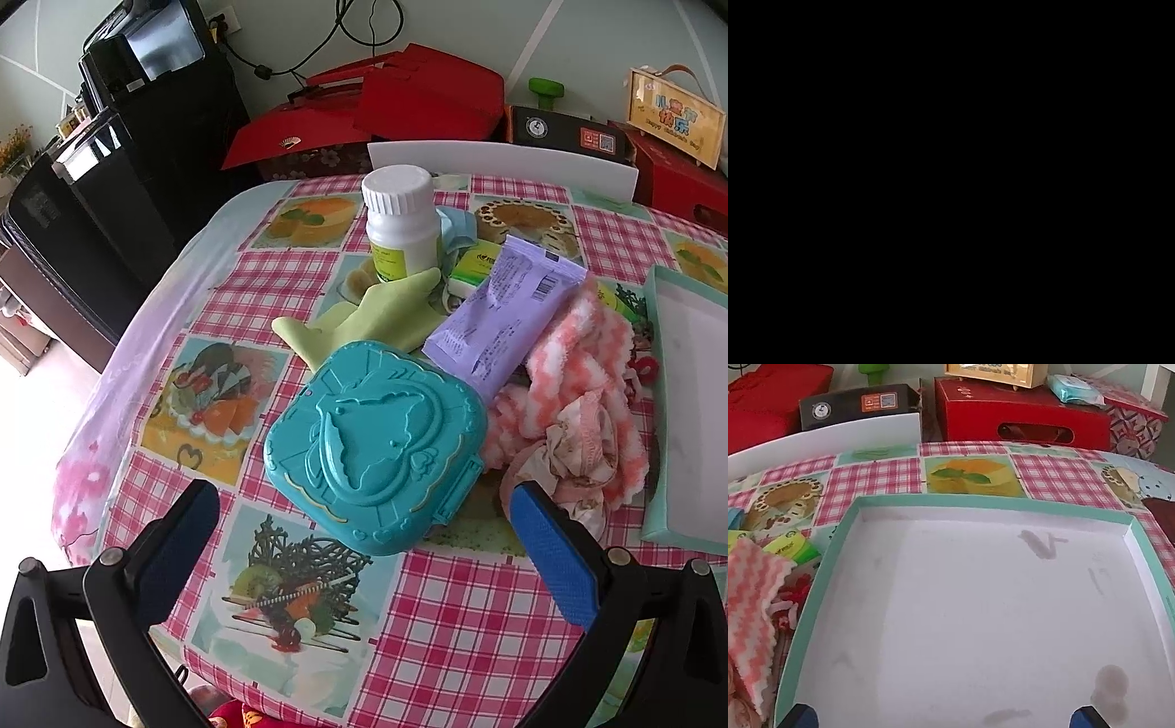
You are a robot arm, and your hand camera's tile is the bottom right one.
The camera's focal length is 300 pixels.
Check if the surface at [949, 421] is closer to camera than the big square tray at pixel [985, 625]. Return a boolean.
false
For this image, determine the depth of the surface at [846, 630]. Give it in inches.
8.4 in
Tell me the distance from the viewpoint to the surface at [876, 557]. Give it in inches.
10.6 in
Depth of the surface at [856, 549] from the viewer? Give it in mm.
278 mm
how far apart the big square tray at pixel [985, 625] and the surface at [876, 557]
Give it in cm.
11.8 cm
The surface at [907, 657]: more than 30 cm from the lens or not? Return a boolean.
false
